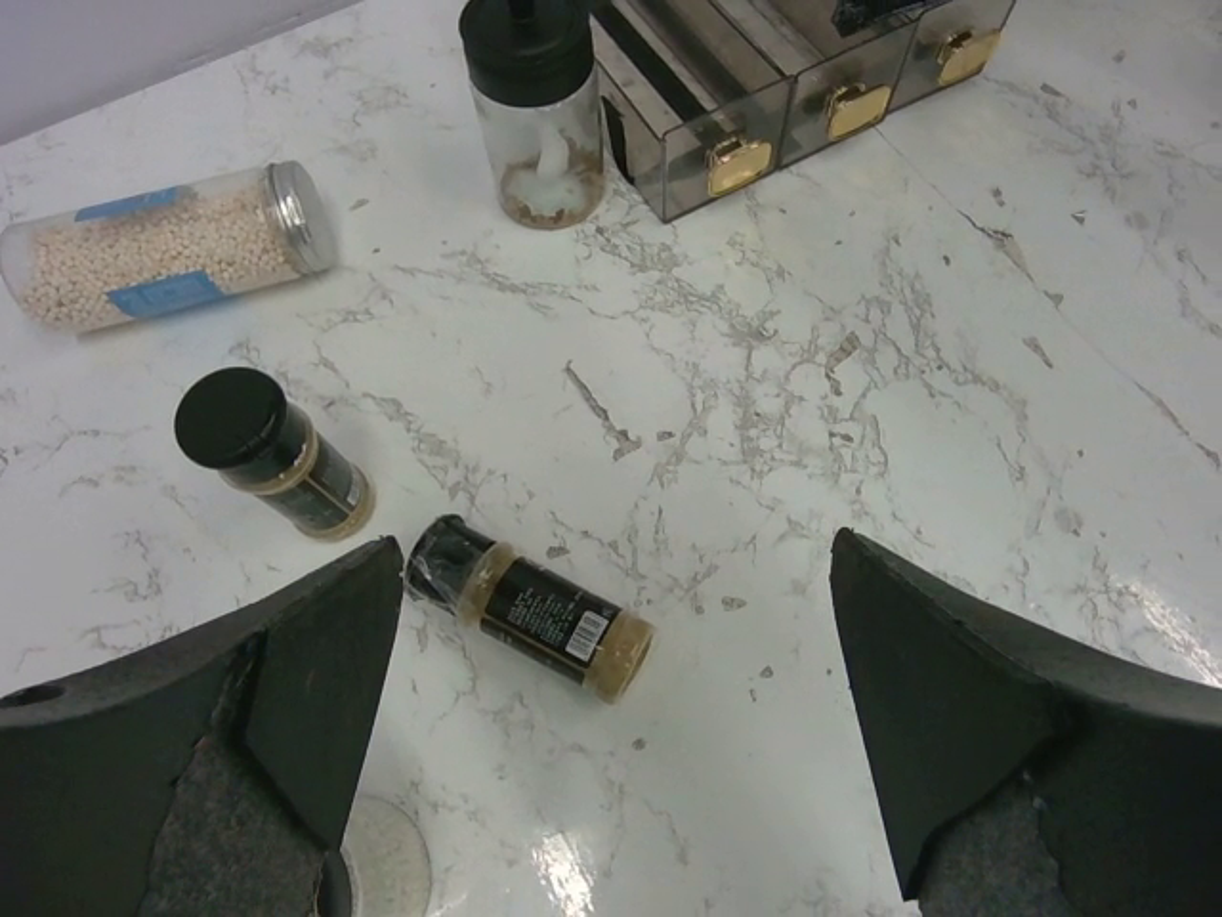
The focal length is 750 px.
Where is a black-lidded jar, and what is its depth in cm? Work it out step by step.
Position in the image: (239, 428)
Endpoints: (253, 493), (305, 413)
Apparent size = sqrt((305 - 253)^2 + (493 - 413)^2) = 95 px
Physical size ≈ 3.7 cm
Distance from the camera = focal length * physical size / apparent size = 750 * 3.7 / 95 = 29.2 cm
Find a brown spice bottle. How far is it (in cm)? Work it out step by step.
Position in the image: (587, 639)
Endpoints: (417, 546), (638, 667)
Apparent size = sqrt((638 - 417)^2 + (667 - 546)^2) = 252 px
Physical size ≈ 10.5 cm
Distance from the camera = focal length * physical size / apparent size = 750 * 10.5 / 252 = 31.2 cm
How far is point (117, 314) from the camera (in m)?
0.393
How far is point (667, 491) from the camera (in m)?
0.367
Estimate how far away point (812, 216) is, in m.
0.430
